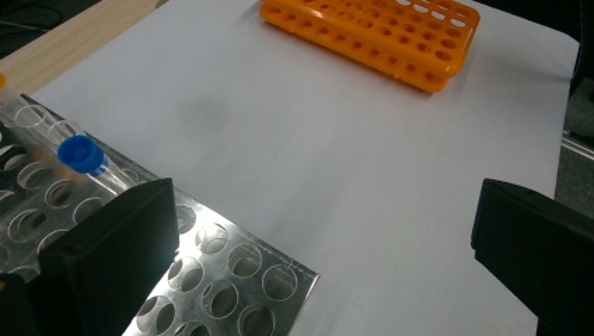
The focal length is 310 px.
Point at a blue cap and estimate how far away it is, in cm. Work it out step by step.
Pixel: (81, 156)
Opposite edges: (74, 168), (89, 139)
Apparent size = sqrt((89 - 74)**2 + (168 - 139)**2) = 33 px
Actual size ~ 1.5 cm
Distance = focal length * actual size / apparent size = 310 * 1.5 / 33 = 14.1 cm
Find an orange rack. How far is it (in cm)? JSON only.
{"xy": [406, 37], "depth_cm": 32.6}
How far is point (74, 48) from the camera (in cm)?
36.9
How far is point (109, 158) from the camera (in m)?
0.196
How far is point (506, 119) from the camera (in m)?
0.342
